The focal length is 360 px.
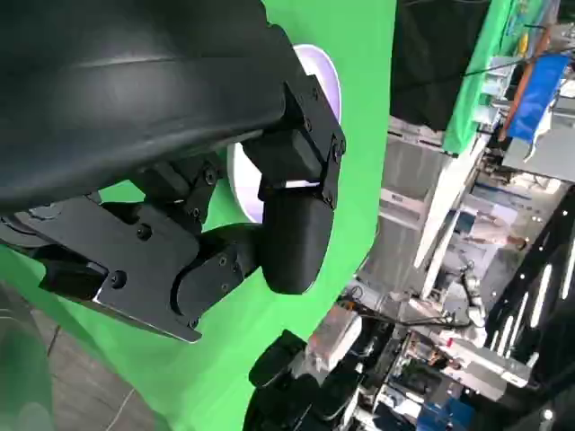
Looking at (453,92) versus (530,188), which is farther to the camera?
(530,188)

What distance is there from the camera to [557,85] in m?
0.97

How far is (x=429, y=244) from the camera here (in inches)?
64.02

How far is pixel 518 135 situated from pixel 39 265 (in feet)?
3.97

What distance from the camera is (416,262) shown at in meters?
1.60

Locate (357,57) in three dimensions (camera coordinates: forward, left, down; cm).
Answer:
(48.3, -8.9, -22.0)

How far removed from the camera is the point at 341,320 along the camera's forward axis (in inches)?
80.81

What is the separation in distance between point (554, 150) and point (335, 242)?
113.6cm

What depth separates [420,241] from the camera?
5.126 ft

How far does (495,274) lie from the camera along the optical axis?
508.8cm

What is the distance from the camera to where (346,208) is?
0.66 meters

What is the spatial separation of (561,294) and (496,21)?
14.861ft

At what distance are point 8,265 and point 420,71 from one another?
1.05 meters

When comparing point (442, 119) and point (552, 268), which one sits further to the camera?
point (552, 268)

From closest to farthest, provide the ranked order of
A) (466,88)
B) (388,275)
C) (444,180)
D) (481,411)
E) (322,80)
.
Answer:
1. (322,80)
2. (466,88)
3. (444,180)
4. (388,275)
5. (481,411)

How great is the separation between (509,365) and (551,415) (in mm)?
1960

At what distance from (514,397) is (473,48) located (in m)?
4.50

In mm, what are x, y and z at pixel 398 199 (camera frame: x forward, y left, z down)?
(1492, -446, -73)

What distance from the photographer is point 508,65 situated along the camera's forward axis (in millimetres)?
895

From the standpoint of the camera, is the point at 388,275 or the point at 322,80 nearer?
the point at 322,80

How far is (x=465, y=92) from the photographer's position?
37.87 inches

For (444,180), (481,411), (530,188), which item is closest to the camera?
(444,180)

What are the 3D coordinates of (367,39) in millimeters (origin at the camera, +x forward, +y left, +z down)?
(490, -104, -248)
